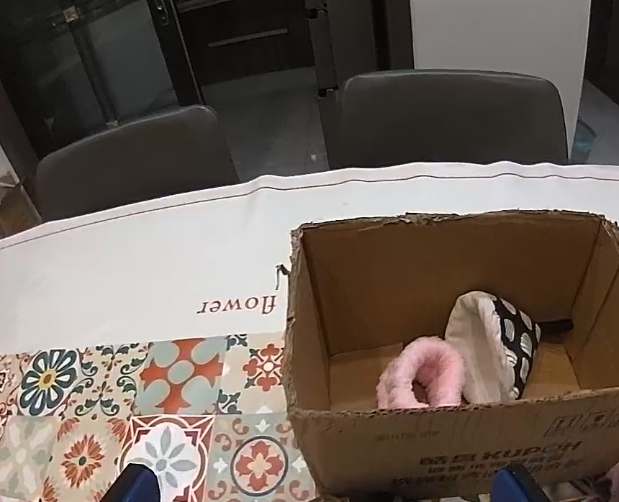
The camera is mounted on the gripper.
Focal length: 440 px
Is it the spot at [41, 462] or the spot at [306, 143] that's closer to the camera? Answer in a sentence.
When the spot at [41, 462] and the spot at [306, 143] are compared by distance to the camera, the closer is the spot at [41, 462].
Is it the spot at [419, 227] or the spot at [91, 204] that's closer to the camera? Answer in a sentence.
When the spot at [419, 227] and the spot at [91, 204] are compared by distance to the camera, the closer is the spot at [419, 227].
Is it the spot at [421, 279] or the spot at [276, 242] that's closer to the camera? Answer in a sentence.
When the spot at [421, 279] and the spot at [276, 242] are compared by distance to the camera, the closer is the spot at [421, 279].
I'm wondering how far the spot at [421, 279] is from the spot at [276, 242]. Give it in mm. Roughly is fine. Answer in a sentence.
Going straight from the spot at [276, 242] to the spot at [421, 279] covers 256 millimetres.
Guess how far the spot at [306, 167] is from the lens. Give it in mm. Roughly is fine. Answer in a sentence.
From the lens, the spot at [306, 167] is about 2105 millimetres away.
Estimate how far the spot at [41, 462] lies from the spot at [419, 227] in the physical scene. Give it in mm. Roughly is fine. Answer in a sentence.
The segment joining the spot at [419, 227] and the spot at [41, 462] has a length of 427 millimetres.
